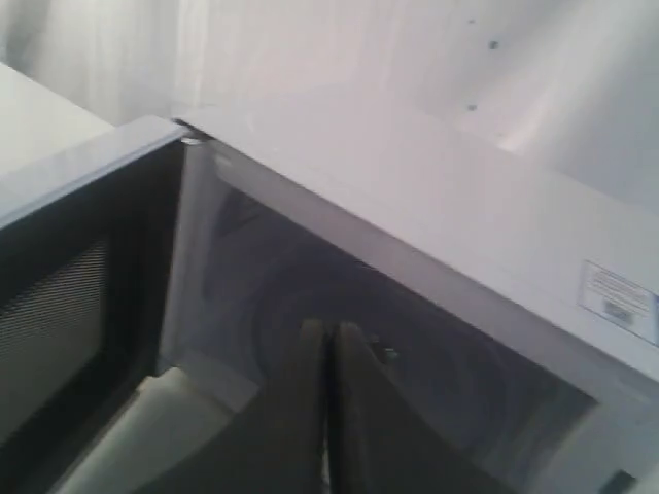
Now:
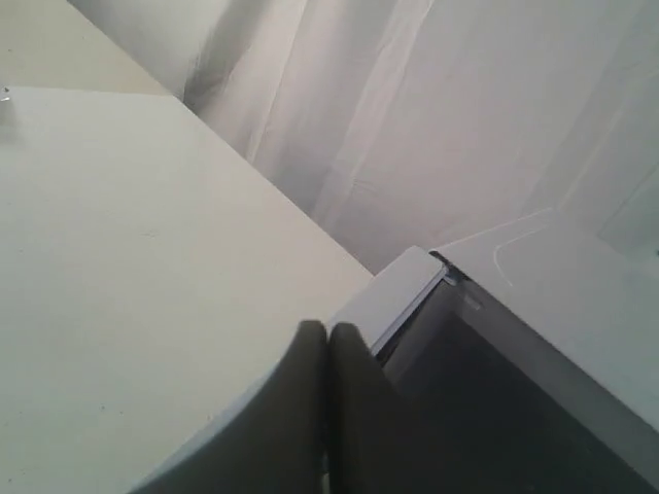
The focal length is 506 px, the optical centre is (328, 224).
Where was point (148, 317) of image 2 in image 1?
out of view
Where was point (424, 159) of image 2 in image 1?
[249, 75]
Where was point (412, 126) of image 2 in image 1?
[230, 43]
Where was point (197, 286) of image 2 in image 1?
hidden
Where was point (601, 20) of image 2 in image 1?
out of view
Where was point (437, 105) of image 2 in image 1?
[246, 16]
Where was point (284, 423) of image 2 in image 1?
on the gripper
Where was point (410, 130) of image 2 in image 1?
[229, 48]
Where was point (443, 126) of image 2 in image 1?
[257, 37]
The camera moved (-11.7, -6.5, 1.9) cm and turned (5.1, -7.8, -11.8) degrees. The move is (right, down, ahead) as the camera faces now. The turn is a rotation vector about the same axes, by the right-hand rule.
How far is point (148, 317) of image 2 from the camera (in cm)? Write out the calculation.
Match in image 1: out of view, so can't triangulate
Depth by eye ≈ 52.1 cm
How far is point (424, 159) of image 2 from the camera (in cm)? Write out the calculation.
Match in image 1: (249, 75)
Lens distortion: small
Without the rotation = (249, 75) rotated by (-5.1, 7.8, 11.8) degrees = (346, 118)
Parallax in x = 346 - 424 = -78 px
Pixels from centre = 346 - 328 = 18 px
Depth = (focal length * move right - pixels from centre * move ahead) / parallax = (506 * (-11.7) - 18 * 1.9) / (-78) = (-5920.2 - 34.2) / (-78) = -5954.4 / (-78) = 76.3 cm
